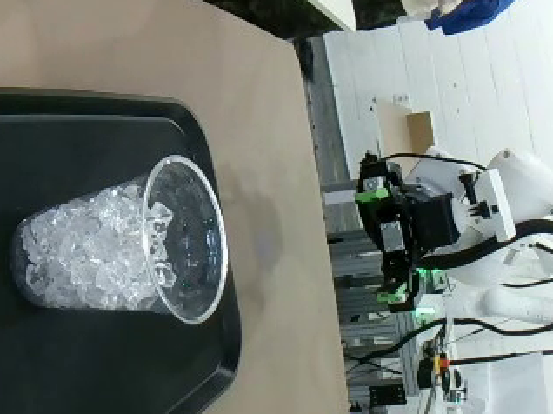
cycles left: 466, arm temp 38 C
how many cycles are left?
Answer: 466 cycles
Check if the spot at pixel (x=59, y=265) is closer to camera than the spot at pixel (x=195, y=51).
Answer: yes
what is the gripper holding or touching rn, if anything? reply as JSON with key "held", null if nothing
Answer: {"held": null}
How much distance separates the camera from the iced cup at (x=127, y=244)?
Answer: 32.1 centimeters
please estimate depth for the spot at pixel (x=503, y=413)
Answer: 239.6 centimeters
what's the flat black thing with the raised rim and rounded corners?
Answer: a black tray
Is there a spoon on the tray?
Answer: No, there's no spoon on the tray.
